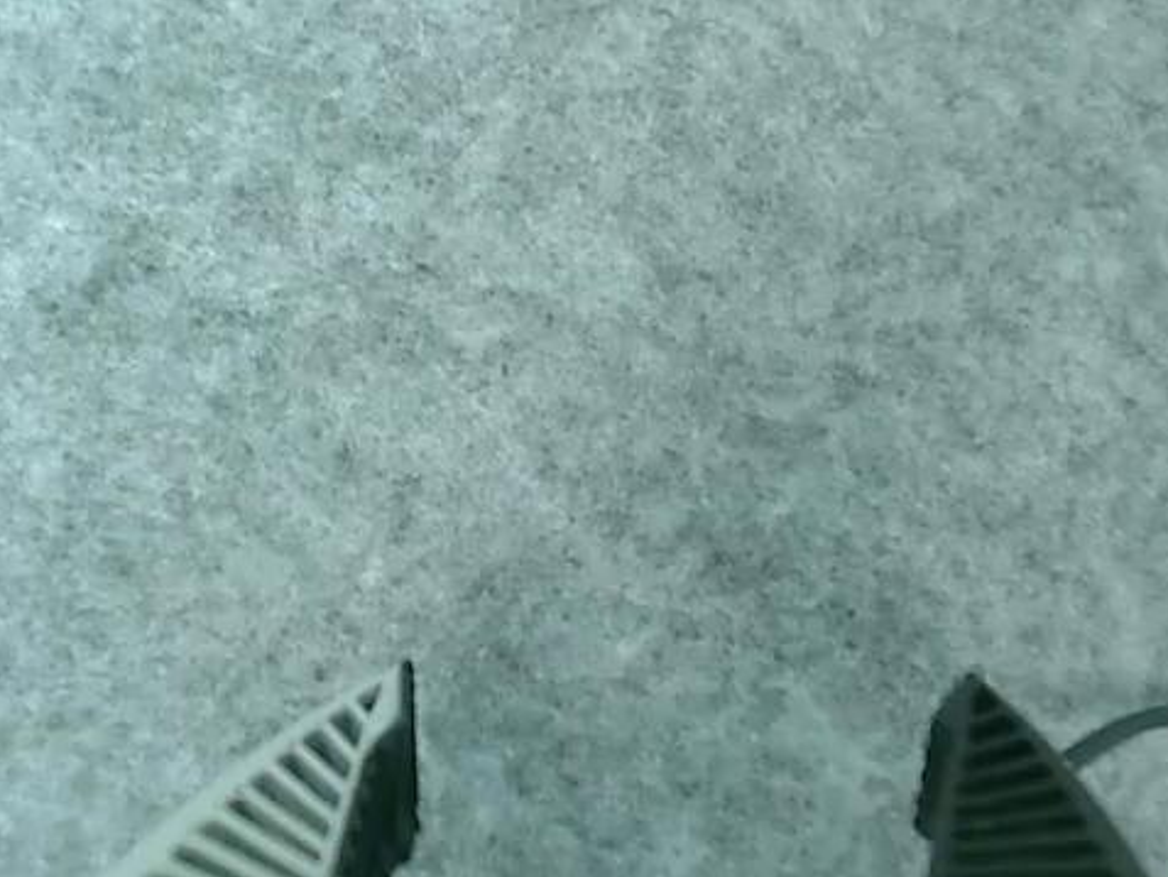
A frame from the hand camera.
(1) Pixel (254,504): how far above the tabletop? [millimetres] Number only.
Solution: 0
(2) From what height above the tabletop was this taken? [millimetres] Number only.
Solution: 161
